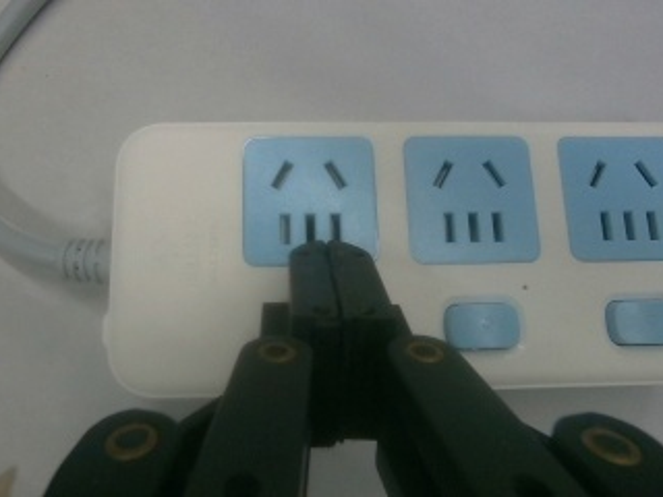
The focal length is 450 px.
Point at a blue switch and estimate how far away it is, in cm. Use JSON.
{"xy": [643, 322], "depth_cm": 11.0}
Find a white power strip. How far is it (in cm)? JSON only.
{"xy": [539, 228], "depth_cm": 11.4}
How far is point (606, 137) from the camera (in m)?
0.120
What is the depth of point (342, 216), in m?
0.113
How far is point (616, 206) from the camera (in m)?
0.116
